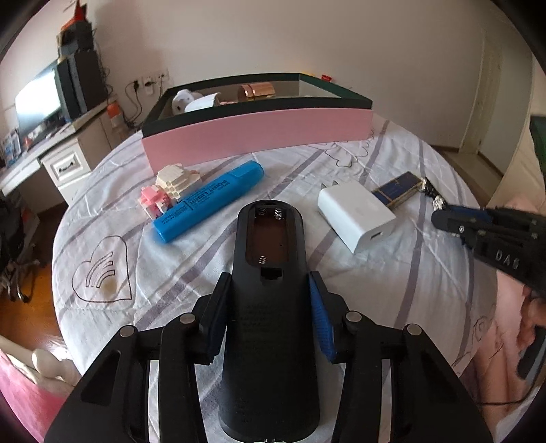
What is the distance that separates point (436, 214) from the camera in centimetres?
14.4

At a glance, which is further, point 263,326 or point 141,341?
point 263,326

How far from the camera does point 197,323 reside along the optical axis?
0.238 feet

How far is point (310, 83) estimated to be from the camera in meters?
0.342

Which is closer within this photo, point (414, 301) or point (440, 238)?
point (414, 301)

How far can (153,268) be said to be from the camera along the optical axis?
0.405ft

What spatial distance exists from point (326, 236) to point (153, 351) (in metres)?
0.124

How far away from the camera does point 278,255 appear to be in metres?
0.119

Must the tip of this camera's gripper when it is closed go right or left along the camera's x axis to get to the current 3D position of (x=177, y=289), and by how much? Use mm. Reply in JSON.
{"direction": "left", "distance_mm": 54}

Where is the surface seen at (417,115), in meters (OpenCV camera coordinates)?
(1.479, -1.084, 1.484)

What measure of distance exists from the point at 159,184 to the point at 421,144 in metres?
0.372

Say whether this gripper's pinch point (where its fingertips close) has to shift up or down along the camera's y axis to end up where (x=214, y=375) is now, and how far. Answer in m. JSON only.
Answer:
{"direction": "down", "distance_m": 0.039}

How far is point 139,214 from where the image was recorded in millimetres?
159

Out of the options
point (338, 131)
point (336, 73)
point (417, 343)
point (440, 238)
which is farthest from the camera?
point (336, 73)

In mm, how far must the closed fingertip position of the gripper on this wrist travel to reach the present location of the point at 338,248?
51

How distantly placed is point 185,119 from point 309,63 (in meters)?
1.351

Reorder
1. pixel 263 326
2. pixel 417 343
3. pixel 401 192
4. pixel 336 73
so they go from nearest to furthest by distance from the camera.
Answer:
pixel 417 343 < pixel 263 326 < pixel 401 192 < pixel 336 73

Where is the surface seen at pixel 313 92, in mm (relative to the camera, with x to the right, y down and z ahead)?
(87, -254, 342)

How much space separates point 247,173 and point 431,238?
166 millimetres

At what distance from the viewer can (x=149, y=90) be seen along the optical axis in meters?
0.922

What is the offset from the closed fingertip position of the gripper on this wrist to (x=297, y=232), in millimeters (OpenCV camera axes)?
(19, -30, 2)

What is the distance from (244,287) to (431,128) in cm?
262.4

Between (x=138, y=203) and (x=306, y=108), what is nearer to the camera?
(x=138, y=203)

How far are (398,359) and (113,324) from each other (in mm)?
152

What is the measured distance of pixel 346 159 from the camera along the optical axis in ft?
0.698

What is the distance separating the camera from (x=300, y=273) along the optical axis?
110 millimetres

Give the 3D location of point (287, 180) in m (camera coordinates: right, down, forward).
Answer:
(0.017, -0.039, 0.186)
